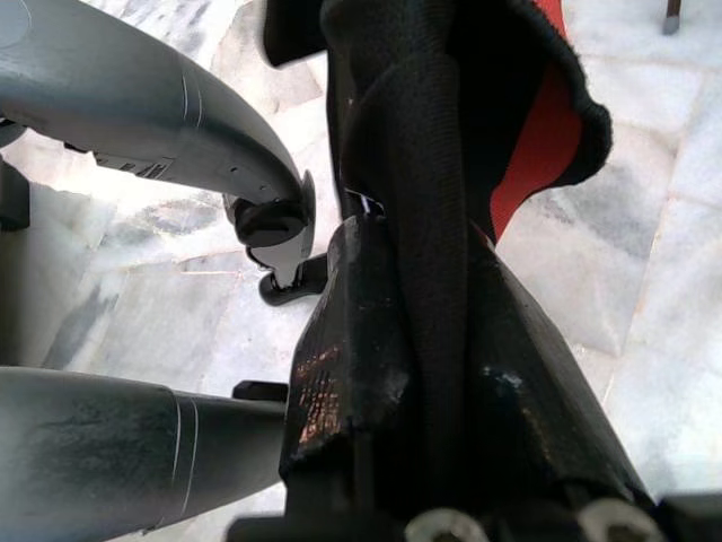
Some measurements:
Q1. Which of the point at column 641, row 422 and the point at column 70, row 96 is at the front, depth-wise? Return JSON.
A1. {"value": "point at column 70, row 96"}

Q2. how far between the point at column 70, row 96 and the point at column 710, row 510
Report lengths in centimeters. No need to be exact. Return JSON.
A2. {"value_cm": 34}

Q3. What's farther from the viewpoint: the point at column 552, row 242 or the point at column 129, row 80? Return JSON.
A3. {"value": "point at column 552, row 242"}

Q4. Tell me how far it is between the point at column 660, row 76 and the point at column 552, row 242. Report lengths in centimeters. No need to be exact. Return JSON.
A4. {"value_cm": 40}

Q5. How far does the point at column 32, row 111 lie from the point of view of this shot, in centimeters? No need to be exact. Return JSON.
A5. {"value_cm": 27}

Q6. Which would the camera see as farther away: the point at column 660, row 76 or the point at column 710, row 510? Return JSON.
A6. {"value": "point at column 660, row 76"}

